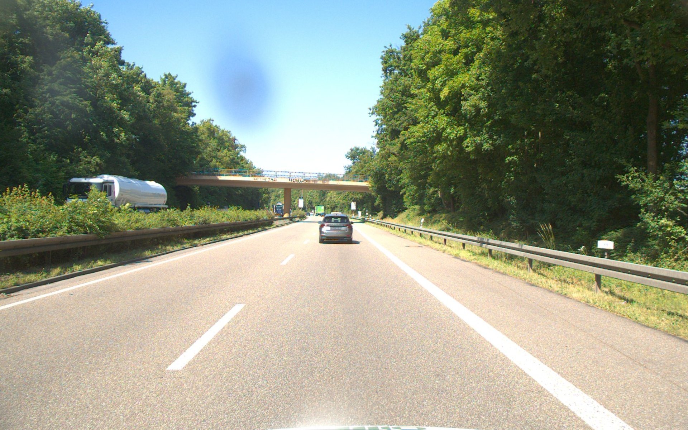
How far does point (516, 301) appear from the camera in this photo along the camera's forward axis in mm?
10401

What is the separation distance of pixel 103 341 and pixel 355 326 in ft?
10.4

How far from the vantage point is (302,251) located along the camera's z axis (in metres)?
23.2

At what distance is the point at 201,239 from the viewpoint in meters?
28.0

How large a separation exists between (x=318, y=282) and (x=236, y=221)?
87.1 feet

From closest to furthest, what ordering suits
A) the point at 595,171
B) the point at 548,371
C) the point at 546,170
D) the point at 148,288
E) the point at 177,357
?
the point at 548,371 → the point at 177,357 → the point at 148,288 → the point at 595,171 → the point at 546,170

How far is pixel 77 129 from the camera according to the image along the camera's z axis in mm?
54837

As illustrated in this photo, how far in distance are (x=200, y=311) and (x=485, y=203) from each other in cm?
2670

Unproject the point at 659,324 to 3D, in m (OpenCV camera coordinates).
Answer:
(4.41, 1.54, 8.25)

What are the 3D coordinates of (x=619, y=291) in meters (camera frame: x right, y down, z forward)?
(5.28, 1.50, 11.33)

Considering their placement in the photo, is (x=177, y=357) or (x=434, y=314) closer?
(x=177, y=357)

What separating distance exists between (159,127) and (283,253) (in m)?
54.0

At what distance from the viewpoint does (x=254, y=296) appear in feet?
34.6

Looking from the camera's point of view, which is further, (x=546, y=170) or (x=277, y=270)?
(x=546, y=170)

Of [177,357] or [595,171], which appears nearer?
[177,357]

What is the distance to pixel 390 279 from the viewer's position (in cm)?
1387

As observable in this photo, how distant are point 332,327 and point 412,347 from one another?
4.87 ft

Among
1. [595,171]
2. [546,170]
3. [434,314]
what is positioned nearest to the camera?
[434,314]

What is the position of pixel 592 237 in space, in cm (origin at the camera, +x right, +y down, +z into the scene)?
(787, 80, 1880)

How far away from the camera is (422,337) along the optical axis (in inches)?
290

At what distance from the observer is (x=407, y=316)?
8.81 meters

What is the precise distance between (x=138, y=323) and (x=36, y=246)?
258 inches

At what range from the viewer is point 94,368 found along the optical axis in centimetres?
567
